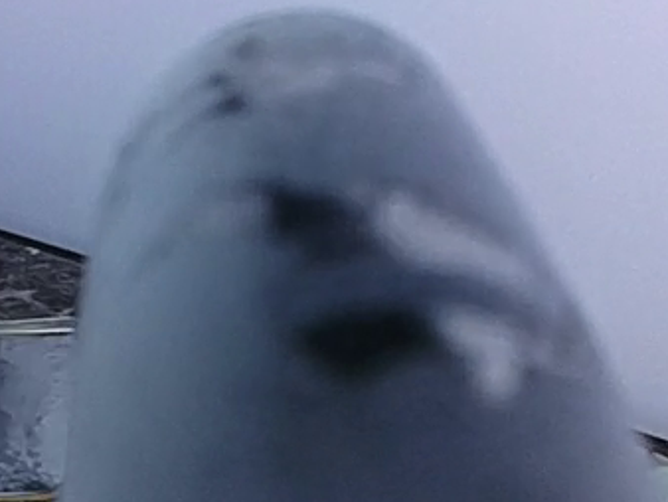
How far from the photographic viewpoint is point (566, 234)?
475 millimetres

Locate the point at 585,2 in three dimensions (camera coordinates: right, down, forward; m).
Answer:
(0.164, -0.163, 0.403)

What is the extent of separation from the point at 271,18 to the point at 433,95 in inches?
5.25

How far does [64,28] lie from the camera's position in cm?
54.7

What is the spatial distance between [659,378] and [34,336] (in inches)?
19.98

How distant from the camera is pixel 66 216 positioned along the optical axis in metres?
0.645

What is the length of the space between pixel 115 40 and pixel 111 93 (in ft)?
0.162

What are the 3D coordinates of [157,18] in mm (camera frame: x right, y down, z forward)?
(-138, -190, 514)

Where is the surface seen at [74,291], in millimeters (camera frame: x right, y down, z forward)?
(-235, 34, 582)

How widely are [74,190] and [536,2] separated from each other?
45.1 centimetres

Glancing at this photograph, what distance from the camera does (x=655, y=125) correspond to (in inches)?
16.50

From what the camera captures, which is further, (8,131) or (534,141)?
(8,131)

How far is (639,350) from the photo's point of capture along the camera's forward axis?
490 mm

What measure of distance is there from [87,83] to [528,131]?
372mm

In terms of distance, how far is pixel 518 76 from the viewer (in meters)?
0.440

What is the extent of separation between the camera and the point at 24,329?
523 millimetres

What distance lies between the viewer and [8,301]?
0.557 metres

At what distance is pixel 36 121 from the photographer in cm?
60.5

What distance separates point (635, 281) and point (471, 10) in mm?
225
